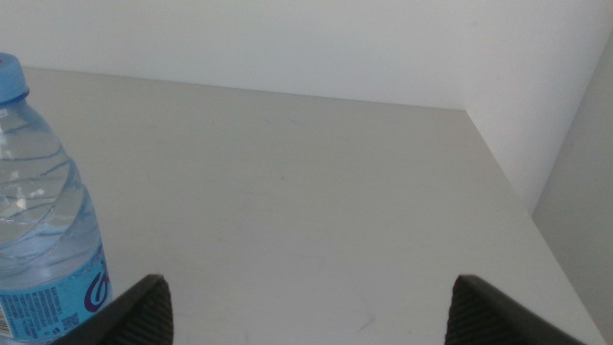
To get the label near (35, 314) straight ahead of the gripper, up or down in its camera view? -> down
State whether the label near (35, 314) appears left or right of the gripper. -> left
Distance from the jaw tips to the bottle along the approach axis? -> 85 mm
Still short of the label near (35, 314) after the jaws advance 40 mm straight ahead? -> yes
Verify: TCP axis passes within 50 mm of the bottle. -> no
